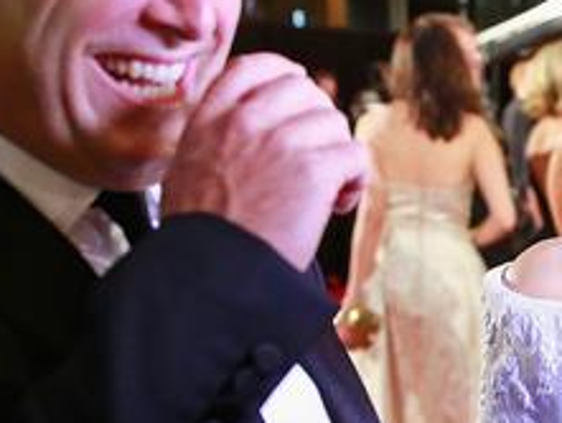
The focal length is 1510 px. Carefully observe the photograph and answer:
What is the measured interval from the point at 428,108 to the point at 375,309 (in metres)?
0.68

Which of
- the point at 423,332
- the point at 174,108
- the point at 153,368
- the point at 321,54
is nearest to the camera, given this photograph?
the point at 153,368

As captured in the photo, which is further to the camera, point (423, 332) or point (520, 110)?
point (520, 110)

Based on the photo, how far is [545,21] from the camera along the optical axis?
265 inches

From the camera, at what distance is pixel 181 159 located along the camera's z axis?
842mm

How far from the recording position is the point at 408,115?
16.3 feet

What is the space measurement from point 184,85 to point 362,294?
4.07 m

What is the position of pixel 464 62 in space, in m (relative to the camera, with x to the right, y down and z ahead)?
(0.59, -0.48, 4.83)

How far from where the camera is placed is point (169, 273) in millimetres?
801

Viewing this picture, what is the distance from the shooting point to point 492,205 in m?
5.10

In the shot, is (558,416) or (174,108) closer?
(174,108)

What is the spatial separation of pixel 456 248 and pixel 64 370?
13.8ft

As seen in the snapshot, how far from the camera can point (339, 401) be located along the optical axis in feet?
3.72

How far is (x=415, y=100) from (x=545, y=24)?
2027 millimetres

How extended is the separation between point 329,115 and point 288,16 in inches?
322

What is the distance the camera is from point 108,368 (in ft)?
2.56

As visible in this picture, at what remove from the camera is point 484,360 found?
6.08 ft

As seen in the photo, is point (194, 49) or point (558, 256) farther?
point (558, 256)

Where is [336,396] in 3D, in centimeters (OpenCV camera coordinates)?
(4, 14, 114)

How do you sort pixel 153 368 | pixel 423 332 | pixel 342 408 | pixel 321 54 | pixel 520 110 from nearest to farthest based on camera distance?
pixel 153 368, pixel 342 408, pixel 423 332, pixel 520 110, pixel 321 54

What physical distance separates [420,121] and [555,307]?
321cm

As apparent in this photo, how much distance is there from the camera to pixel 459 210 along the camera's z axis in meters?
4.99

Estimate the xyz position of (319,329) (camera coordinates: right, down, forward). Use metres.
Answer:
(0.02, 0.06, 0.83)
